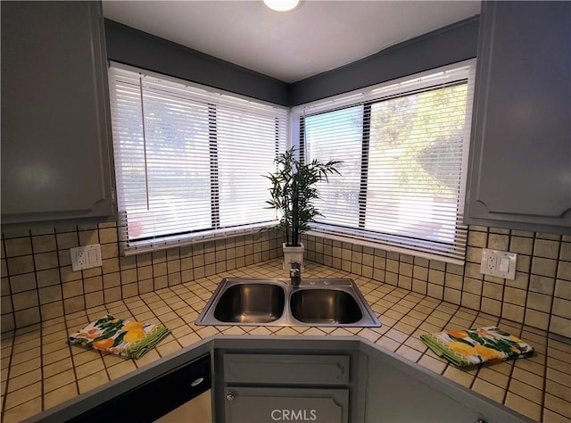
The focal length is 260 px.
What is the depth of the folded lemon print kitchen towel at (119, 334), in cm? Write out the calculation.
Edges: (68, 341), (169, 331)
True span ~ 39.7 cm
Span in the image = sqrt((169 - 68)**2 + (341 - 331)**2) = 101 px
Distance from the camera = focal length * true span / span in the image = 260 * 39.7 / 101 = 102.2 cm
